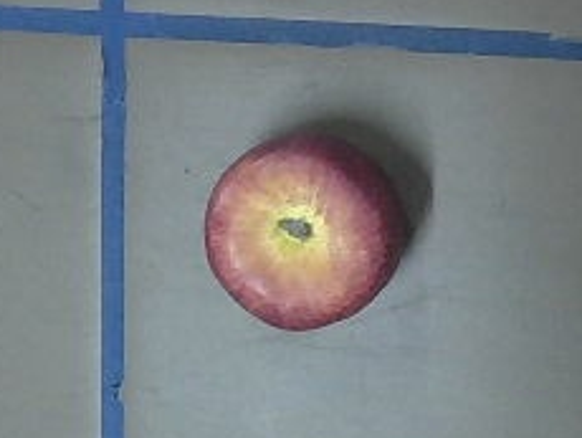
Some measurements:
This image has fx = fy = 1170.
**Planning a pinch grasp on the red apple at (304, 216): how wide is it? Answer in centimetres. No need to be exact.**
Just about 7 cm.

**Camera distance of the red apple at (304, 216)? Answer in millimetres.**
368 mm from the camera.

